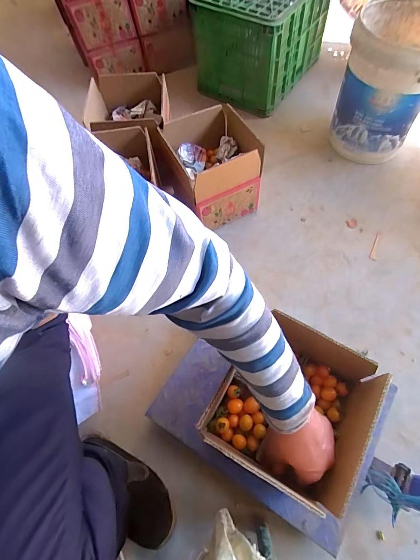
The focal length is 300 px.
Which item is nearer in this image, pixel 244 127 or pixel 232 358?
pixel 232 358

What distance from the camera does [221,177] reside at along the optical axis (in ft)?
2.55

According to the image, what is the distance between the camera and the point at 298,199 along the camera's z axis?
3.088ft

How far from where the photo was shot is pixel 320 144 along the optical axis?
1070mm

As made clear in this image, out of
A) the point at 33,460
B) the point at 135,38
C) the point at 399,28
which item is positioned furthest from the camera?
the point at 135,38

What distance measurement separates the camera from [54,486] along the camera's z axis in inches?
11.62

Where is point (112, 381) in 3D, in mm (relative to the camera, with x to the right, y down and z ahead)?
(-234, 252, 744)

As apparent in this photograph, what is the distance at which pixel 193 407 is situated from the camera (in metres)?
0.64

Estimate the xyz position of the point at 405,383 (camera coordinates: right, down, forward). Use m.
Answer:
(0.480, 0.255, 0.679)

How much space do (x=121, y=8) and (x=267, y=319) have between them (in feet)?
4.24

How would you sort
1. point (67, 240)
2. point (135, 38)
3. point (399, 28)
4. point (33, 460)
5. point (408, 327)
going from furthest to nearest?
1. point (135, 38)
2. point (399, 28)
3. point (408, 327)
4. point (33, 460)
5. point (67, 240)

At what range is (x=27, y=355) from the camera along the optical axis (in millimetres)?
382

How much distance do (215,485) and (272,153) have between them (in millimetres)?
1020

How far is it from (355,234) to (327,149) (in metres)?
0.38

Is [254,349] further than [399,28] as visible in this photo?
No

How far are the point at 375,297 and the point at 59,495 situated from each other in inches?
31.55

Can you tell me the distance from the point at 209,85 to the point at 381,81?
67.8cm

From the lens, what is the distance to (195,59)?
1.21m

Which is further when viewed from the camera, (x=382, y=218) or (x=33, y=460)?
(x=382, y=218)

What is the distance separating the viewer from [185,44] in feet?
3.96

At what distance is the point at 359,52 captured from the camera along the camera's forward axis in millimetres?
763

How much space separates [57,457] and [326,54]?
1.75 metres

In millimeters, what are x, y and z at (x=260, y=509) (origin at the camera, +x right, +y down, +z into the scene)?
(109, 484, 607)
